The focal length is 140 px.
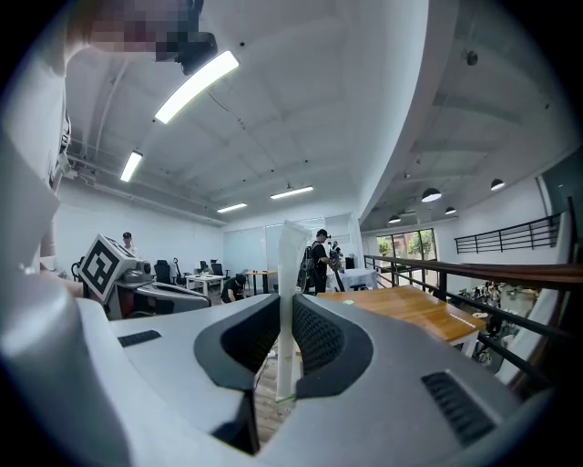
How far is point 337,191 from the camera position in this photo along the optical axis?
4.420 m

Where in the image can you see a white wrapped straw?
(288, 274)

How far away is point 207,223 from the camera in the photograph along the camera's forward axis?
5.335 m

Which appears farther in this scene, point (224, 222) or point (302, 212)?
point (224, 222)

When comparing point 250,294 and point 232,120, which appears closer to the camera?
point 232,120

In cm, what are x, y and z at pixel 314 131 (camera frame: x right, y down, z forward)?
(52.6, -219.0, 264.5)

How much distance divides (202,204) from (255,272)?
3.340 meters

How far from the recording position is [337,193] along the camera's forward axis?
14.473 feet

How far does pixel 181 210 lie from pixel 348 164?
5.563 meters

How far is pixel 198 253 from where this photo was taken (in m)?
4.765

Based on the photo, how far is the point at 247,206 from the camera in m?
5.665

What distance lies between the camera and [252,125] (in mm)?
2411

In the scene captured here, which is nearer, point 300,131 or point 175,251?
point 300,131

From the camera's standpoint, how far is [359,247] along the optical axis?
12.825 feet

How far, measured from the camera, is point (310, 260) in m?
2.499

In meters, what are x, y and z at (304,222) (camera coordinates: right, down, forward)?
(0.473, -0.294, 4.705)

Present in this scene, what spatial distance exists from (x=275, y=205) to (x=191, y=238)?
3.510 metres

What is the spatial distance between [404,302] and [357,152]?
3.010 metres
